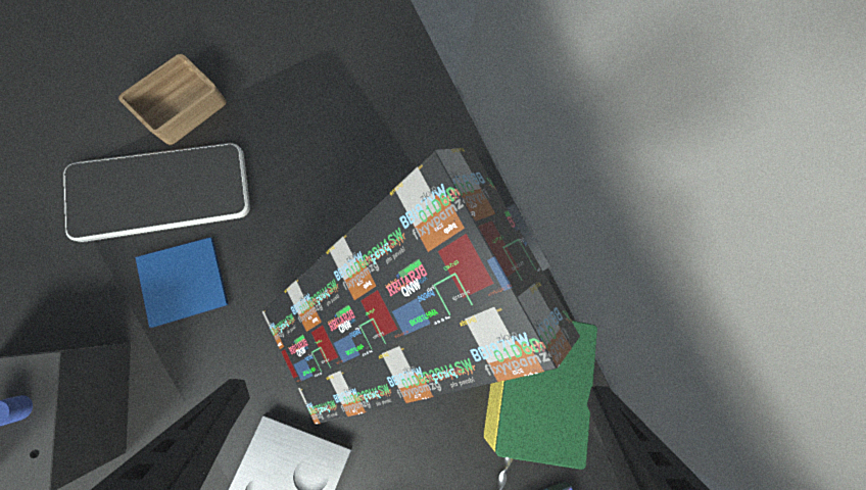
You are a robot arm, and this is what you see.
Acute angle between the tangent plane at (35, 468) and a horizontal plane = 0 deg
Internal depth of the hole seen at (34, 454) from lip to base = 4 millimetres
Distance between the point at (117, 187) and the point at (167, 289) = 100 millimetres
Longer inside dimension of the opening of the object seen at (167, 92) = 62 millimetres
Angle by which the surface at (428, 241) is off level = 52 deg
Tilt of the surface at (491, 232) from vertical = 52 deg
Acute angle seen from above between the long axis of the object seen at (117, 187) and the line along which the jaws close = 12 deg
